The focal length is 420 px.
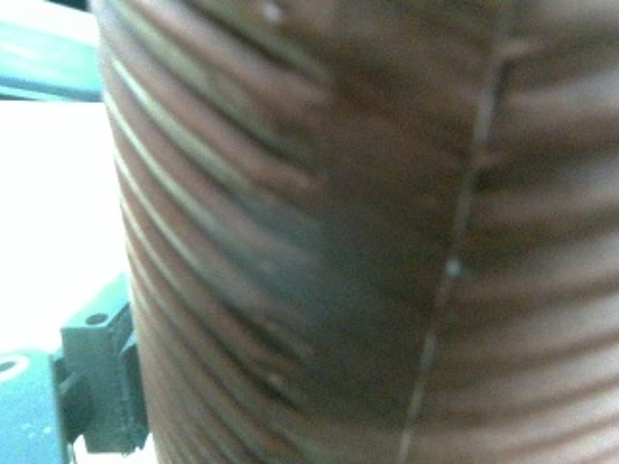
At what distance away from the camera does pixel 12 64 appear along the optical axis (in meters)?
0.979

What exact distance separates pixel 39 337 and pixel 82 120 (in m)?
0.298

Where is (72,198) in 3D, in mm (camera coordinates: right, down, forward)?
(-212, -30, 383)

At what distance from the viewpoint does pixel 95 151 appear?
448 mm

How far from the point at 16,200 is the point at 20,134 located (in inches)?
4.14

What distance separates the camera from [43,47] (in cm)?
109.2

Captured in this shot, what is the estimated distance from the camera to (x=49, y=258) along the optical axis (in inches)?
12.76

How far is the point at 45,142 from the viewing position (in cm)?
42.8

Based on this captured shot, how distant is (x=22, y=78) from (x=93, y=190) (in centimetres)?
76.5

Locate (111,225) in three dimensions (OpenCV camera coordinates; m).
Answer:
(-0.174, -0.006, 0.374)

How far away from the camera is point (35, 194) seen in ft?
1.211

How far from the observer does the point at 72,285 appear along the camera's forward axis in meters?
0.313

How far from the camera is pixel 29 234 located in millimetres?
334

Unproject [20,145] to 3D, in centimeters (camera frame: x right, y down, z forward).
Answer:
(-27.6, -8.2, 40.9)

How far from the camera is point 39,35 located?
1.133 meters
